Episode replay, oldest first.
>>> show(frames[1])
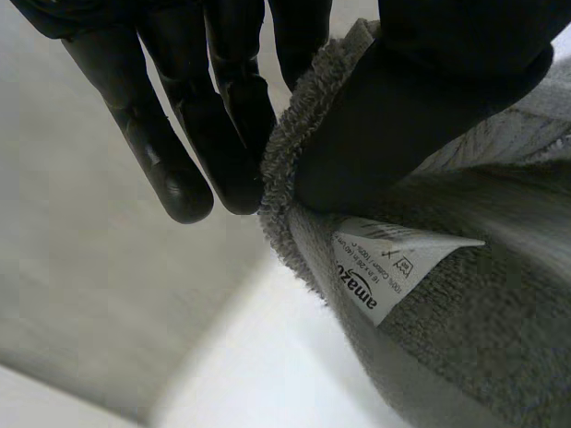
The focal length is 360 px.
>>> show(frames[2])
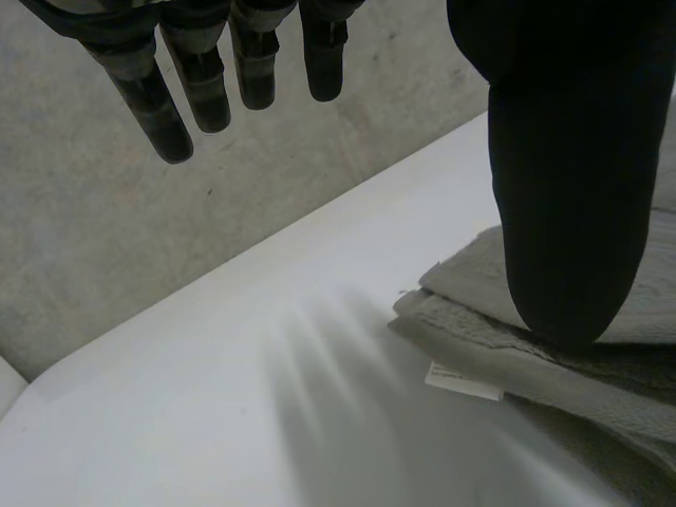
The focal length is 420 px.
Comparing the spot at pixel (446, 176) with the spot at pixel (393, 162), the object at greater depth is the spot at pixel (393, 162).
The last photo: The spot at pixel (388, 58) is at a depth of 24.3in.
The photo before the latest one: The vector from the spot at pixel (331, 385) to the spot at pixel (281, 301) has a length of 6.8in.
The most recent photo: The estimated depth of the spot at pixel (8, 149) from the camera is 20.3in.
